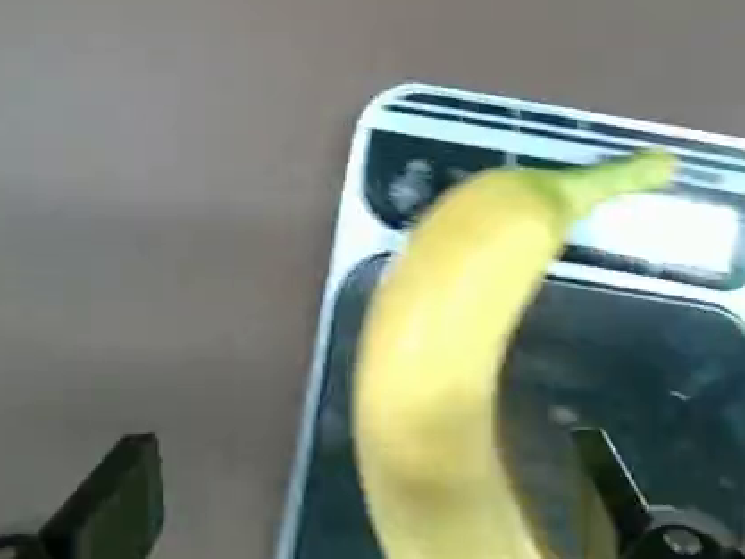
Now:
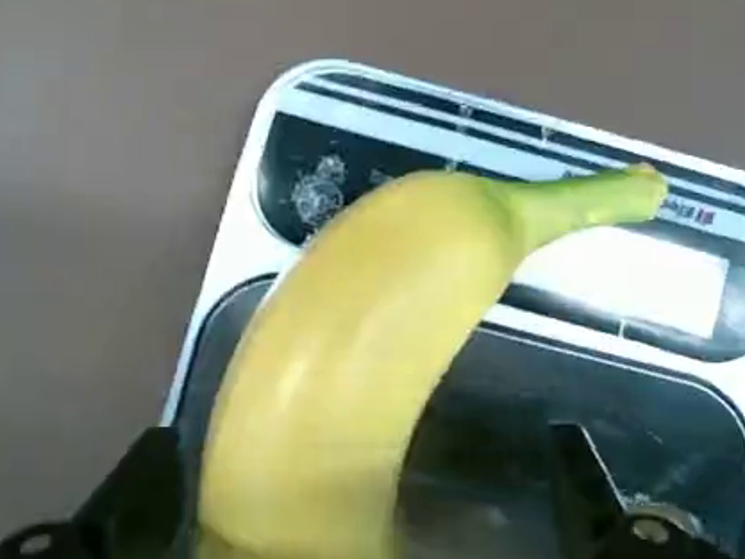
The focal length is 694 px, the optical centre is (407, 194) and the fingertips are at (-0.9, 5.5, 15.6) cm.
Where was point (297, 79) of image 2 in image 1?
[384, 102]
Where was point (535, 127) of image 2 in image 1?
[573, 121]
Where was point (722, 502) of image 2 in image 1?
[741, 396]
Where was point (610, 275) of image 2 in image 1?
[646, 230]
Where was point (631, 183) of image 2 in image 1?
[648, 162]
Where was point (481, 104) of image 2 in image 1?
[530, 107]
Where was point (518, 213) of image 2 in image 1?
[563, 195]
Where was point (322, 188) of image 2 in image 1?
[413, 184]
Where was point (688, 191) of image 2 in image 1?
[699, 159]
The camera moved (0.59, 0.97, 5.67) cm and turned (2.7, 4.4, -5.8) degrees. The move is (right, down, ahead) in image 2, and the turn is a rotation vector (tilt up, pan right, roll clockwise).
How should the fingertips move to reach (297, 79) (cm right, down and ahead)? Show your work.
In image 1: (384, 102)
Lens distortion: small
Corrected for the turn = (384, 102) rotated by (-2.7, -4.4, 5.8) degrees = (339, 130)
Parallax in y = 130 - 79 = 51 px
Pixels from centre = 130 - 194 = -64 px
Depth = (focal length · move down - pixels from centre · move ahead) / parallax = (694 · 0.97 - (-64) · 5.67) / 51 = (673.18 - (-362.88)) / 51 = 1036.06 / 51 = 20.3 cm
Right of the camera = (x - centre x) · depth / focal length = (297 - 407) · 20.3 / 694 = -3.2 cm
Down from the camera = (y - centre y) · depth / focal length = (79 - 194) · 20.3 / 694 = -3.4 cm
From the fingertips = (right, down, depth) - fingertips = (-3.2, -3.4, 20.3) - (-0.9, 5.5, 15.6) = (-2.3, -8.9, 4.7) cm
Between the fingers? no
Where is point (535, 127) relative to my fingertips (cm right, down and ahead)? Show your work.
In image 1: (573, 121)
Lens distortion: small
Corrected for the turn = (573, 121) rotated by (-2.7, -4.4, 5.8) degrees = (522, 169)
Parallax in y = 169 - 127 = 42 px
Pixels from centre = 169 - 194 = -25 px
Depth = (focal length · move down - pixels from centre · move ahead) / parallax = (694 · 0.97 - (-25) · 5.67) / 42 = (673.18 - (-141.75)) / 42 = 814.93 / 42 = 19.4 cm
Right of the camera = (x - centre x) · depth / focal length = (535 - 407) · 19.4 / 694 = 3.6 cm
Down from the camera = (y - centre y) · depth / focal length = (127 - 194) · 19.4 / 694 = -1.9 cm
From the fingertips = (right, down, depth) - fingertips = (3.6, -1.9, 19.4) - (-0.9, 5.5, 15.6) = (4.5, -7.4, 3.8) cm
Between the fingers? no
